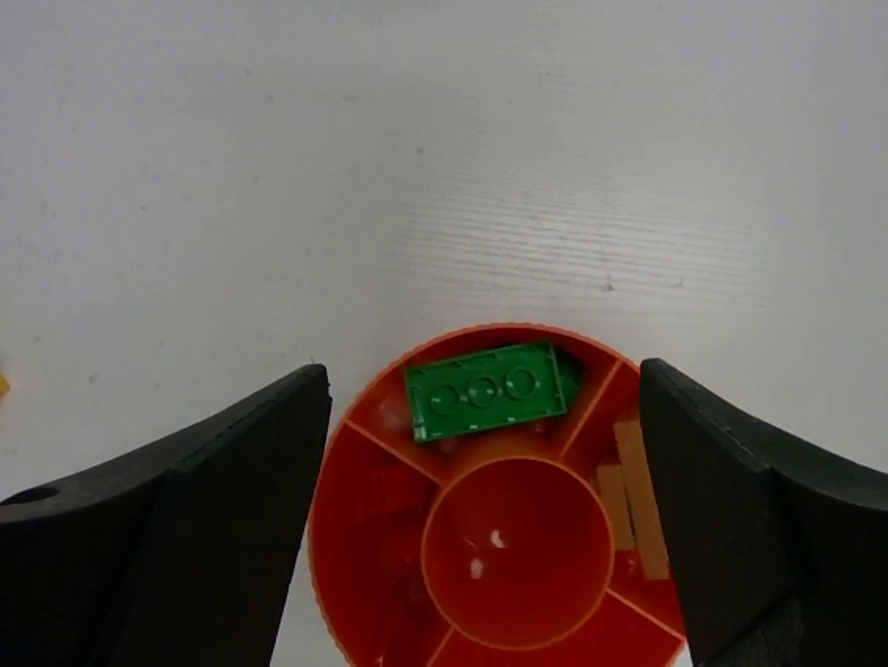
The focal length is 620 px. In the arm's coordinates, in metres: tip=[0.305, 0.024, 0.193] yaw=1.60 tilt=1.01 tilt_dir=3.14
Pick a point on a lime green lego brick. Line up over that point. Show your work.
Lime green lego brick: at (507, 385)
Where the gripper would land: (483, 376)
Gap right in the picture: about 0.010 m
Gap up in the picture: about -0.004 m
Picture right, in the arm's axes = (cos(yaw), sin(yaw)) = (cos(1.60), sin(1.60)) = (-0.029, 1.000)
Picture up, in the arm's axes = (-sin(yaw), cos(yaw)) = (-1.000, -0.029)
Move = gap right * picture right + gap up * picture up = 0.010 * (-0.029, 1.000) + (-0.004) * (-1.000, -0.029) = (0.004, 0.010) m
Goal = tip + move = (0.305, 0.024) + (0.004, 0.010) = (0.309, 0.034) m
Length of the move = sqrt(0.004^2 + 0.010^2) = 0.011 m
Lined up to begin with (within 0.02 m)? 0.011 < 0.02, so yes
